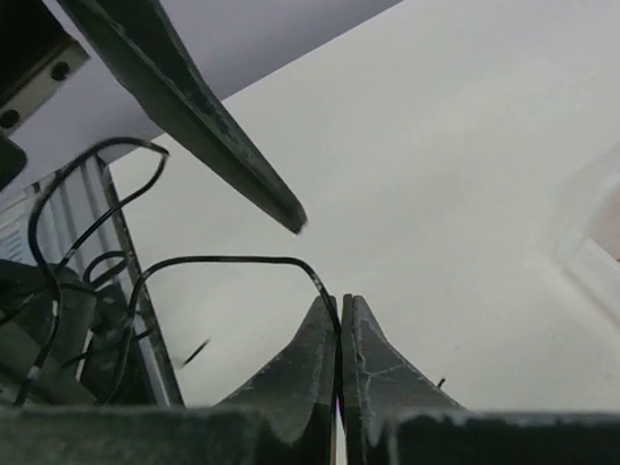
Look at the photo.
Operator: How far apart, point to point, are the point at 537,439 and the point at 430,264, in mm?
Robot: 438 millimeters
Operator: Give the 3D distance separating the point at 17,21 and the point at 487,290. Answer in mm.
Robot: 364 millimeters
Operator: Guess how far the point at 537,439 is from the lens. Answer in mm.
Robot: 32 millimeters
Operator: Assess if the point at 17,281 is at a larger distance from the camera than the point at 430,264.
Robot: no
Operator: Estimate how far from the lens the point at 202,241 is. Answer in mm.
Robot: 556 millimeters
Operator: Is the point at 17,21 at less than 74 millimeters from the camera?
Robot: no
Operator: How long would a straight line from the point at 202,241 to the point at 51,292 be, in mm?
Robot: 180 millimeters
Operator: Tell me the distance from the viewpoint to the point at 51,292. Answer in mm.
Robot: 395 millimeters
